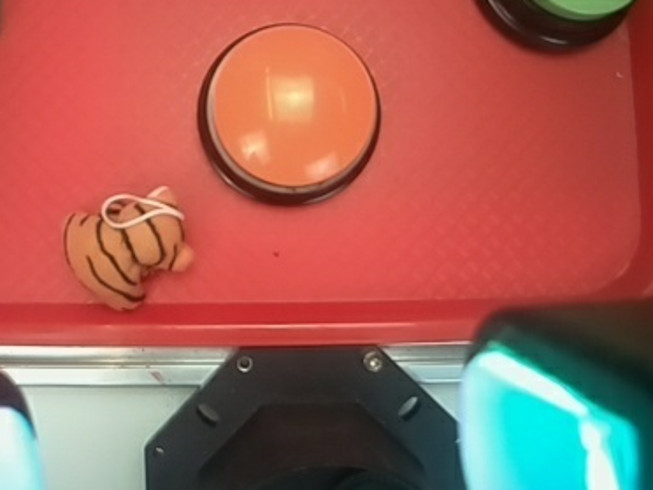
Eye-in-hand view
Which one is closer to the lens, the button located at (290,109) or point (429,246), in this image?
=> The button located at (290,109)
